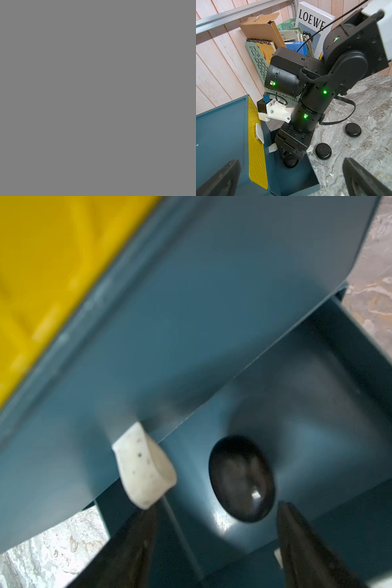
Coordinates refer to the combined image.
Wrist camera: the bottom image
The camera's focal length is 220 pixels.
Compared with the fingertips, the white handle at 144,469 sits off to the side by 2.3 cm left.
